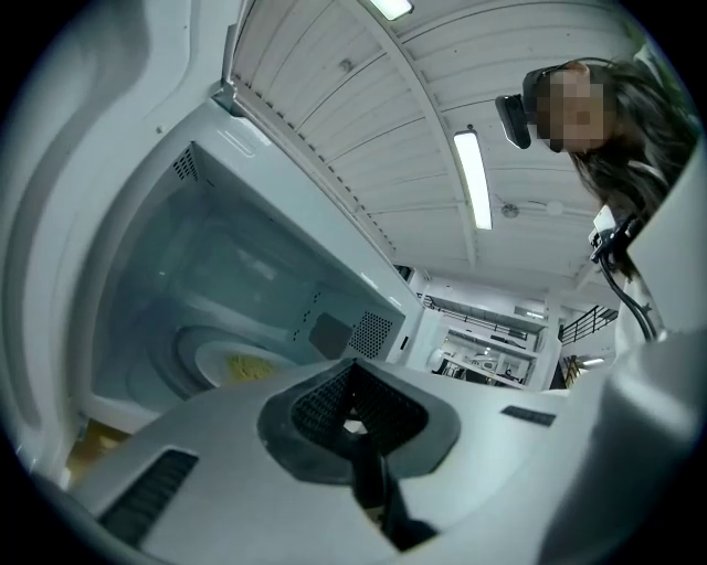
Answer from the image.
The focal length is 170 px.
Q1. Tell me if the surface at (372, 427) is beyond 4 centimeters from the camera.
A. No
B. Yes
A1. B. Yes

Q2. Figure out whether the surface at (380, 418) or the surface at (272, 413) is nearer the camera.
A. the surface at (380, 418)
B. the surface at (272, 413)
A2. B. the surface at (272, 413)

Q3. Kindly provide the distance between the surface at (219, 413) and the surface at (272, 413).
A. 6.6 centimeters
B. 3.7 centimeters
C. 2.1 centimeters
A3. C. 2.1 centimeters

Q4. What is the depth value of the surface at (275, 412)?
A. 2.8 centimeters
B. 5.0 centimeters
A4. B. 5.0 centimeters

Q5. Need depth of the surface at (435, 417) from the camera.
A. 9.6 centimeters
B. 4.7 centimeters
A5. B. 4.7 centimeters

